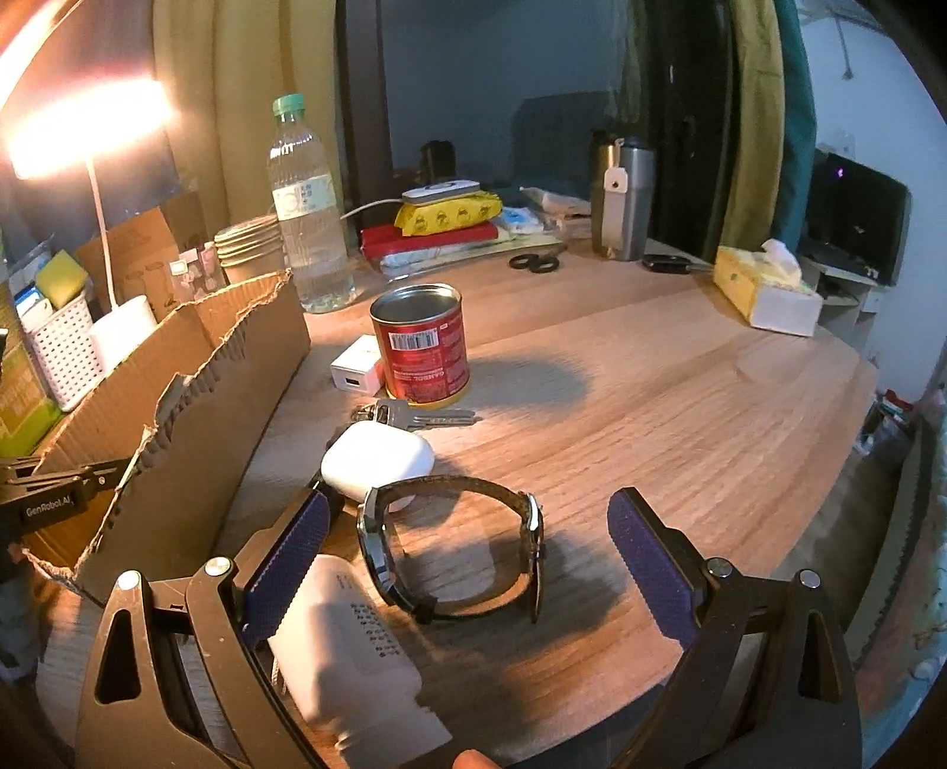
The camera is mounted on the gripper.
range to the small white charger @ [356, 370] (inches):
9.1
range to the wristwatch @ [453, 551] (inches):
5.8
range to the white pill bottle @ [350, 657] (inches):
3.1
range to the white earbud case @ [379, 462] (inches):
6.5
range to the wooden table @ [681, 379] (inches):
8.9
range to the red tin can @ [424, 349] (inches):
7.8
